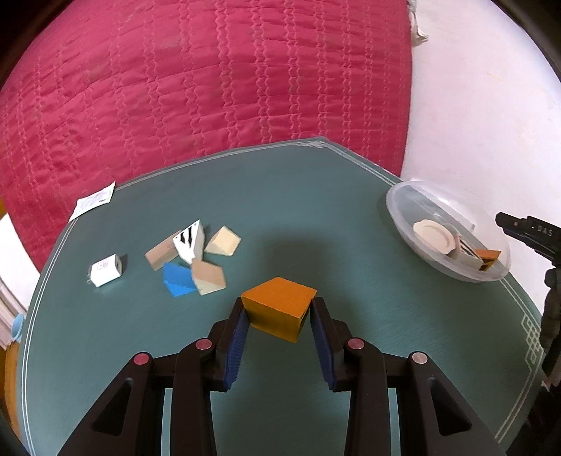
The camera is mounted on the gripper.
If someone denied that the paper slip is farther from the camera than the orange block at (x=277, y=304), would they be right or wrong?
Wrong
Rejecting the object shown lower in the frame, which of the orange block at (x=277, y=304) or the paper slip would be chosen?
The paper slip
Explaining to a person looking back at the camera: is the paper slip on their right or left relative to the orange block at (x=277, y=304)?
Right
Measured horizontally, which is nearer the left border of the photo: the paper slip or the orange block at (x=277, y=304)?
The paper slip
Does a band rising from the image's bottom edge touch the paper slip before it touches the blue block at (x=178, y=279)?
No
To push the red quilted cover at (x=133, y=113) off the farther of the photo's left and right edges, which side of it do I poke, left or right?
Left
